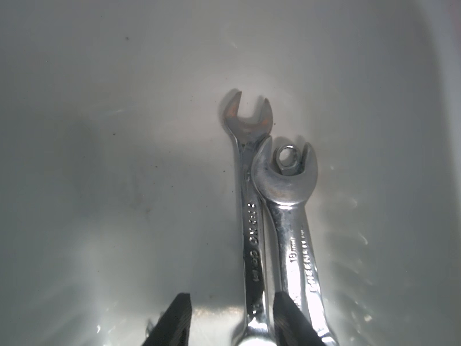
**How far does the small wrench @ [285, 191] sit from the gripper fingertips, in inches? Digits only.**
2

